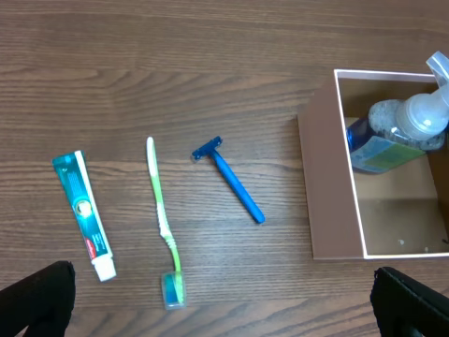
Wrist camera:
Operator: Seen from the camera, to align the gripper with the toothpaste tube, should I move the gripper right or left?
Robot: Left
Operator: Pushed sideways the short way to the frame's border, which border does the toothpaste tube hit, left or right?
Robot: Left
